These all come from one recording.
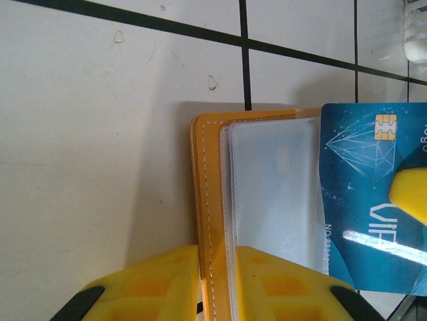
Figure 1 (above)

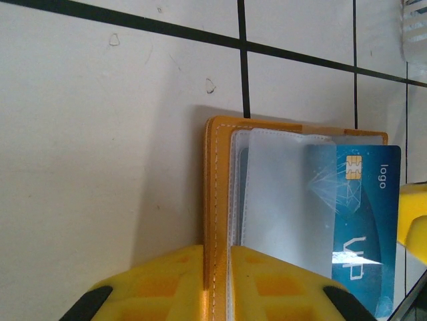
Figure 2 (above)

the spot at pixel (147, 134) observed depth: 3 in.
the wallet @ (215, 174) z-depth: 3 in.
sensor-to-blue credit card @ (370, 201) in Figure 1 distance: 5 in.
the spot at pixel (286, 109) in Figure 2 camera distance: 5 in.
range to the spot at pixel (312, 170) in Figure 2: 5 in.
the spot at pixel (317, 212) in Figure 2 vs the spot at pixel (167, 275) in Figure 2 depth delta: 2 in.
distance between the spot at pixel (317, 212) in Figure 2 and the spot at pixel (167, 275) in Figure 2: 3 in.
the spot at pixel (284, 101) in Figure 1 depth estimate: 5 in.
